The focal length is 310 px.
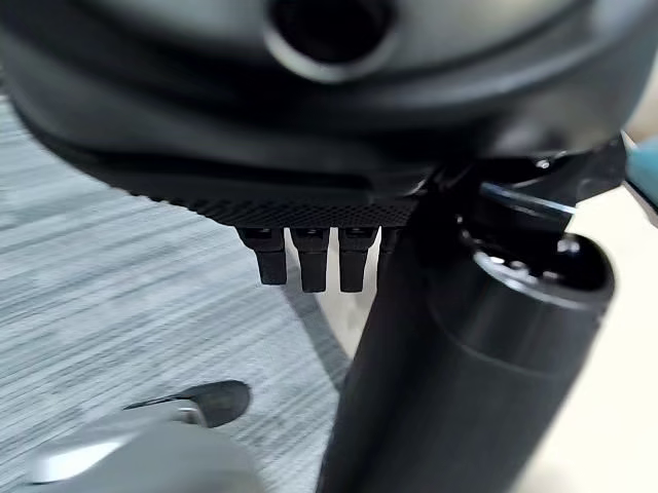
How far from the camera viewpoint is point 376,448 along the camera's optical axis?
7.3 centimetres

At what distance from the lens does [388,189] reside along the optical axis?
67mm

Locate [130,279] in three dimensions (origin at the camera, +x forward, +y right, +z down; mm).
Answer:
(587, -403, 41)

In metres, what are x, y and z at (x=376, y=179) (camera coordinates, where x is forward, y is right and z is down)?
(0.062, 0.007, -0.016)

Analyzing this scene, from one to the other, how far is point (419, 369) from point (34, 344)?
0.693m

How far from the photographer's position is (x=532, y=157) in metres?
0.058

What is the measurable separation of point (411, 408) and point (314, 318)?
0.600 m

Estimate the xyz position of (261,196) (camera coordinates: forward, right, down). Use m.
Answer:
(0.068, -0.018, -0.014)

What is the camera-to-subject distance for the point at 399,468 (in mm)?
71

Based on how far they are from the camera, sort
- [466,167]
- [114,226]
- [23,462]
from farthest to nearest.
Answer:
[114,226] → [23,462] → [466,167]

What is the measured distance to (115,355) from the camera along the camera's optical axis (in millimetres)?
526

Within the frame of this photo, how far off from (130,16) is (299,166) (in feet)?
0.100

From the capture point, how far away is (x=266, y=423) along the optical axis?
543mm

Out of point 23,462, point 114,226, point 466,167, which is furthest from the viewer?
point 114,226

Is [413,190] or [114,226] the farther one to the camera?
[114,226]

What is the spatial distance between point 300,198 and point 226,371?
0.572 metres

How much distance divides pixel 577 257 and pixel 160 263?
2.267ft

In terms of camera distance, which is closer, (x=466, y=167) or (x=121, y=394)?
(x=466, y=167)

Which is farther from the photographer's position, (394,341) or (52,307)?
(52,307)

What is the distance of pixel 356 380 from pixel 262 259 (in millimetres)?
90

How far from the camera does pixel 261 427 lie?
21.17 inches

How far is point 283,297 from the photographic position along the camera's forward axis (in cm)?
65.4

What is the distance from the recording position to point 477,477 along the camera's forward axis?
68 mm
